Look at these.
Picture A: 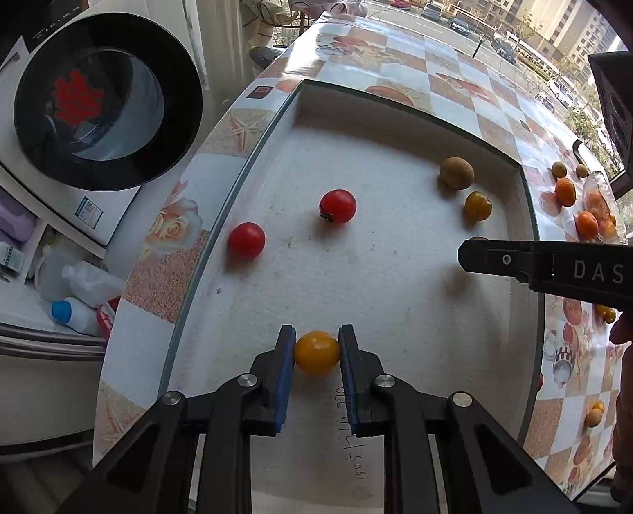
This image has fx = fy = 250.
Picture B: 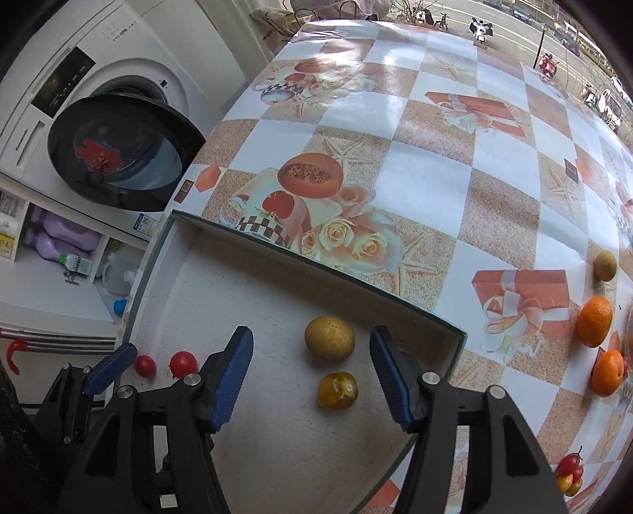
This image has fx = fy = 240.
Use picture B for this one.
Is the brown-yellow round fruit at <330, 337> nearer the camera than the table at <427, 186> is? Yes.
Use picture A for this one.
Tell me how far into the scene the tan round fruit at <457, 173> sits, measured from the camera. Approximately 163 millimetres.
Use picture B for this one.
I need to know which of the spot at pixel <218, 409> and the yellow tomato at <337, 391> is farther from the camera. The yellow tomato at <337, 391>.
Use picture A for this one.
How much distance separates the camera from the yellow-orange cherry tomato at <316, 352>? Approximately 108 millimetres.
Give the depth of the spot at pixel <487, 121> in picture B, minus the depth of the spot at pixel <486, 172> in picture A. -42 millimetres.
